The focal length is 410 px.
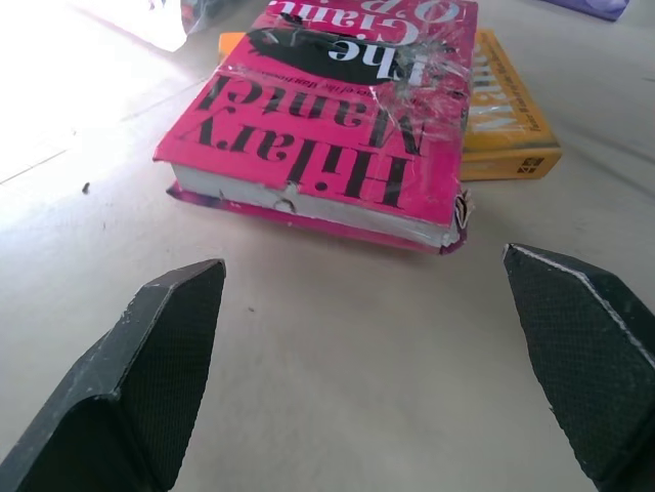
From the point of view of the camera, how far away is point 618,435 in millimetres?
62

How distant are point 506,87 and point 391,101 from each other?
11.5cm

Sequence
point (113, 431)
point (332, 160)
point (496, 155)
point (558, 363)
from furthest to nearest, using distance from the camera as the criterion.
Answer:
point (496, 155)
point (332, 160)
point (558, 363)
point (113, 431)

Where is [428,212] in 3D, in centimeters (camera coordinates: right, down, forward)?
(4.0, -1.4, 16.2)

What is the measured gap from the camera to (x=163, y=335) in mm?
67

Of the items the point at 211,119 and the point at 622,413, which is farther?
the point at 211,119

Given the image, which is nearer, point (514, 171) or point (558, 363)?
point (558, 363)

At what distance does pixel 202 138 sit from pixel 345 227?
75 millimetres

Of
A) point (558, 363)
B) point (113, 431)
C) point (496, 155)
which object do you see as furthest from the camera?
point (496, 155)

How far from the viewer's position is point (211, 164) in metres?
0.172

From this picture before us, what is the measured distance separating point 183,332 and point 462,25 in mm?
258

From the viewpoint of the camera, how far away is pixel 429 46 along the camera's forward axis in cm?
22.9

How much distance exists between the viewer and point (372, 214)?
16.6 cm

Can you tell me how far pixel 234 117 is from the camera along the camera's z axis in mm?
186

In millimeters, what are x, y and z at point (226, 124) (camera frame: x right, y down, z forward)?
(-46, -56, 184)

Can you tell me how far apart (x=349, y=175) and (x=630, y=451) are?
13.1 cm

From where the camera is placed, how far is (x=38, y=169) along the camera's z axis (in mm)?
239

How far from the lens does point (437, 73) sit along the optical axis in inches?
8.48

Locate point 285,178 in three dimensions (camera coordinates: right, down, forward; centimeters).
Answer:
(-1.8, -2.9, 16.8)

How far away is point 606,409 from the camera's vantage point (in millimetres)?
65

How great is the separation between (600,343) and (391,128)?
0.139 meters

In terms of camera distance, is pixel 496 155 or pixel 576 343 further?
pixel 496 155
